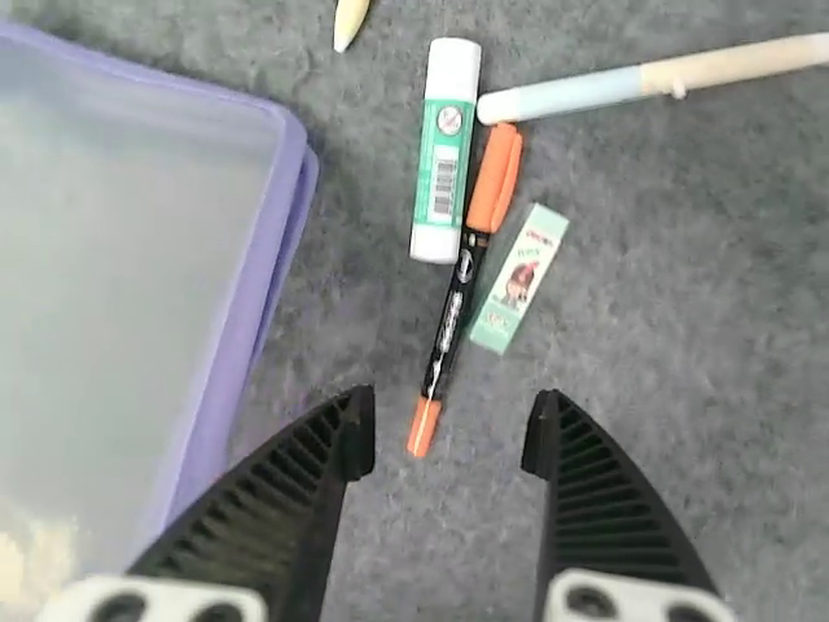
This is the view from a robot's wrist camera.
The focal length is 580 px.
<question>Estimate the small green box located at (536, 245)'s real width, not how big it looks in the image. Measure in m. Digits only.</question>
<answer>0.016</answer>
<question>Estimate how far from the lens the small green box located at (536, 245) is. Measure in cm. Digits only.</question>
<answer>23.1</answer>
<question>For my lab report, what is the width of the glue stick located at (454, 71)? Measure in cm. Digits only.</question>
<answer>1.9</answer>
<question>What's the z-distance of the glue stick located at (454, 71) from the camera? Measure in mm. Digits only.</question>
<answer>220</answer>
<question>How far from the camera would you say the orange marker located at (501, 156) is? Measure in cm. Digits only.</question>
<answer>22.9</answer>
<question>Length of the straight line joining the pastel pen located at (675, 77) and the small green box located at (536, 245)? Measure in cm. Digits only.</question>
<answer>8.3</answer>
